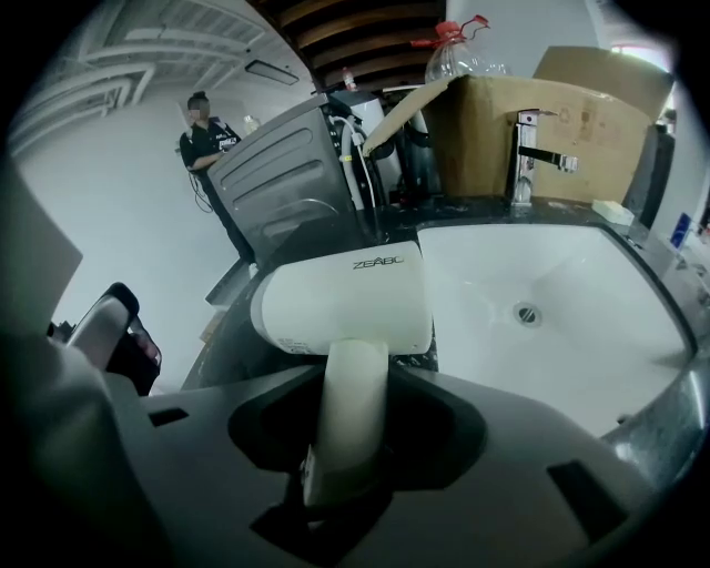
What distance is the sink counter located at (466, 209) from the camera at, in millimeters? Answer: 261
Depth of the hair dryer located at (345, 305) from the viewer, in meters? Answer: 0.08
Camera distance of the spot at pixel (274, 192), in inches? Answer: 19
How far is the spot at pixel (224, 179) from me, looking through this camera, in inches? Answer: 18
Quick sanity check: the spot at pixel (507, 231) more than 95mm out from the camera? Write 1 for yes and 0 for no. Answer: 1
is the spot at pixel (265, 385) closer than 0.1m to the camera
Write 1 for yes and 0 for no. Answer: 1
